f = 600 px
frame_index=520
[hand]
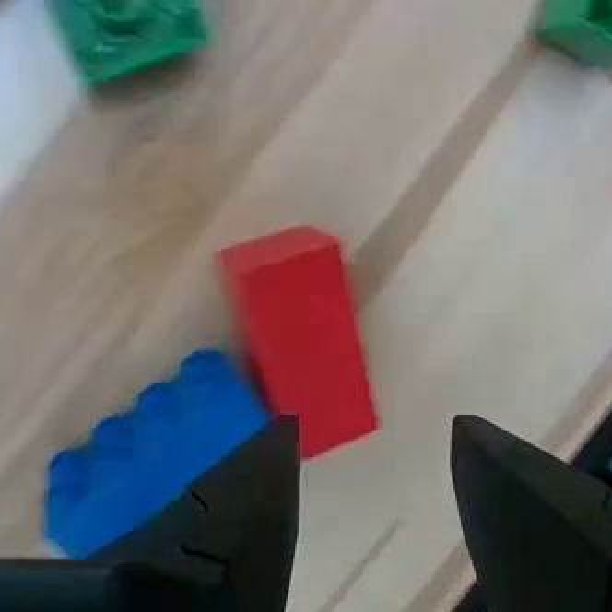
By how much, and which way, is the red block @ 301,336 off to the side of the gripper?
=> left by 1.4 centimetres
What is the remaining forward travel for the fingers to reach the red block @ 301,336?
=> approx. 5.7 centimetres
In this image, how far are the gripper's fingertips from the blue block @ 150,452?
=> approx. 7.2 centimetres
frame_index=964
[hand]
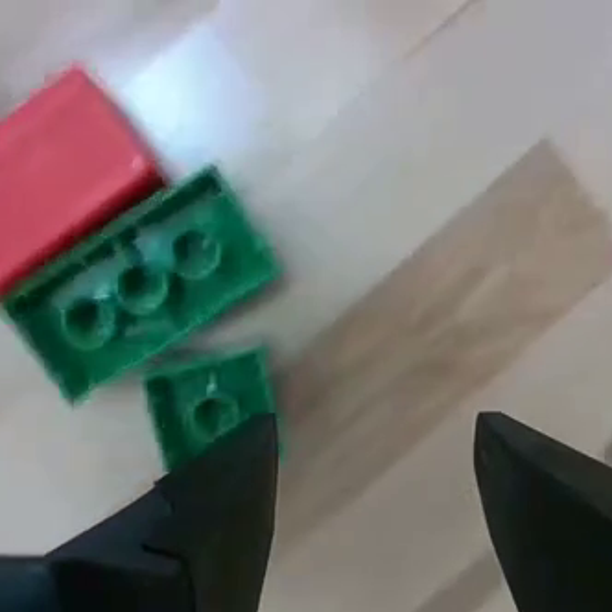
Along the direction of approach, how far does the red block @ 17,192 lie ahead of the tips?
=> approx. 4.0 centimetres
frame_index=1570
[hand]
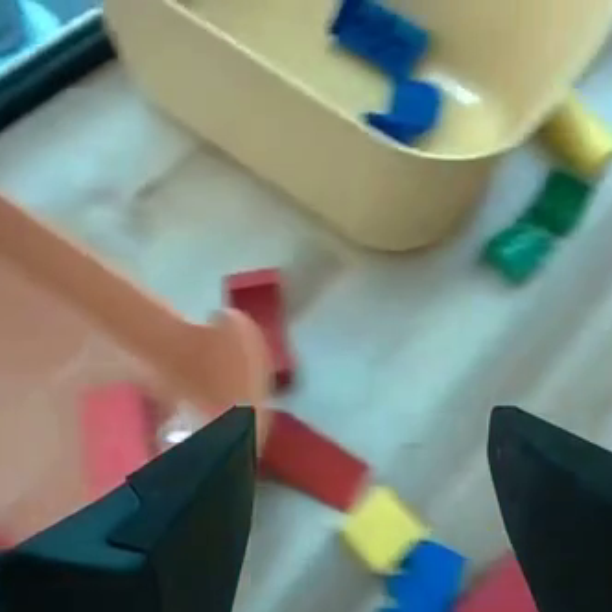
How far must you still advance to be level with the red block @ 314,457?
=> approx. 17.8 centimetres
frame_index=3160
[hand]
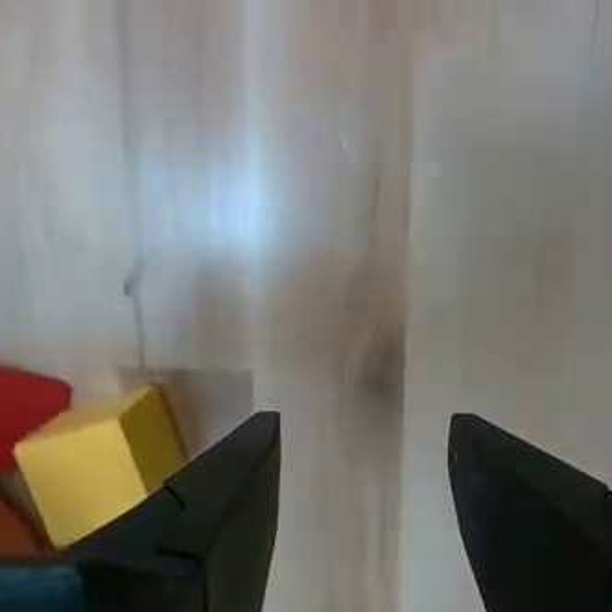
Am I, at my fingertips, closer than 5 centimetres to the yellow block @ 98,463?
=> nope
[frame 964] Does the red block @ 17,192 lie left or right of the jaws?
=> left
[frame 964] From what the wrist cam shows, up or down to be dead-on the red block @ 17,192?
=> up
